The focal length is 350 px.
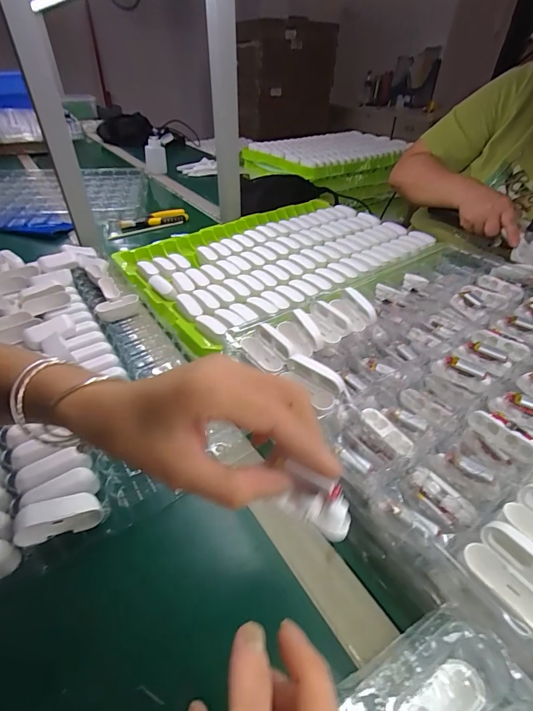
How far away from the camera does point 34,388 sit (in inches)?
9.09

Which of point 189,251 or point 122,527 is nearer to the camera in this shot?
point 122,527

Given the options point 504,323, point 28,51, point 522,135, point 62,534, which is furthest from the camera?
point 522,135

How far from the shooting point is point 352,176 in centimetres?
115.9

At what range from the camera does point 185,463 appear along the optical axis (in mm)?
180

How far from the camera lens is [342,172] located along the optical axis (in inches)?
43.89

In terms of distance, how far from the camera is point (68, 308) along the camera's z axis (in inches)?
21.55

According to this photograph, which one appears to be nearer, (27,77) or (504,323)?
(504,323)

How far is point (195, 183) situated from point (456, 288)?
1036mm

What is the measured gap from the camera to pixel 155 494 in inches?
13.88

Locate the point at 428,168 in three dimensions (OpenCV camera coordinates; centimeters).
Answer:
(36.6, -42.1, 79.9)

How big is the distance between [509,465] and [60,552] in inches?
16.35

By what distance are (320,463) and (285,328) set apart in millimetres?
264

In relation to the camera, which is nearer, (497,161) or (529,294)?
(529,294)

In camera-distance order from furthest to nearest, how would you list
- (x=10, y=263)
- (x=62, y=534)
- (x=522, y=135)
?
(x=522, y=135)
(x=10, y=263)
(x=62, y=534)

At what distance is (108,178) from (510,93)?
1.094m

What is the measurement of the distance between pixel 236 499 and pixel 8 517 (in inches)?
10.27

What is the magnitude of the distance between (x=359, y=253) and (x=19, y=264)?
0.620 metres

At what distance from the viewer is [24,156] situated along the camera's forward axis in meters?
1.402

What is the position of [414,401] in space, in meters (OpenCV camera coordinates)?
(0.168, 0.052, 0.402)

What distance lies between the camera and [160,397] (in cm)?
18.4

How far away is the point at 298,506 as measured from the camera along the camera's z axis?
0.633 ft

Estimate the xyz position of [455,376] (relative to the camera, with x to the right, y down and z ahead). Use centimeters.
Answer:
(21.4, 2.3, 40.1)
